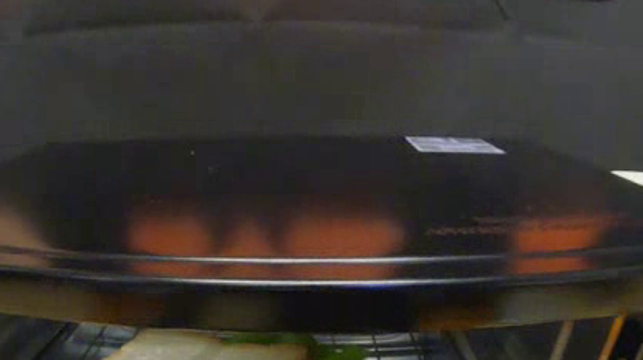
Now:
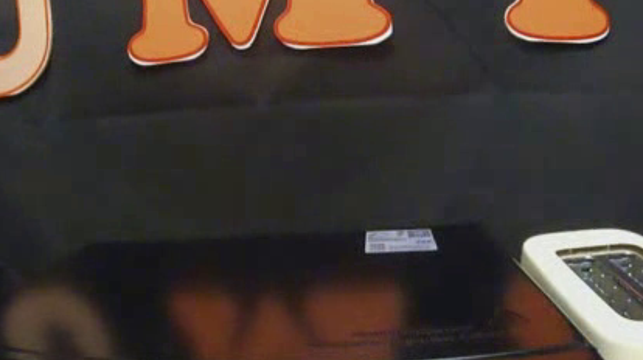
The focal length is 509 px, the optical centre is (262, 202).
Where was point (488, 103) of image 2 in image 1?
[500, 42]
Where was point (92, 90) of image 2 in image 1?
[62, 2]
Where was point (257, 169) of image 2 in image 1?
[241, 95]
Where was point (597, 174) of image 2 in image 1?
[604, 130]
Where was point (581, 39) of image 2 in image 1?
out of view
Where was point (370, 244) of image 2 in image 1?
[418, 145]
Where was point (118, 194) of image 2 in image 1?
[79, 119]
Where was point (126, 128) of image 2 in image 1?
[96, 43]
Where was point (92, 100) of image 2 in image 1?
[61, 12]
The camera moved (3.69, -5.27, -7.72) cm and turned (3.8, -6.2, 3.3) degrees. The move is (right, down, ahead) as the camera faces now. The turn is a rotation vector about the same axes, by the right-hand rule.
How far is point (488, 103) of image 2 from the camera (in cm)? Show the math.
Match in image 1: (500, 42)
Lens distortion: too large to triangulate
Depth ≈ 56.0 cm
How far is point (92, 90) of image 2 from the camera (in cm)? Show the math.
Match in image 1: (62, 2)
Lens distortion: too large to triangulate
Depth ≈ 65.8 cm
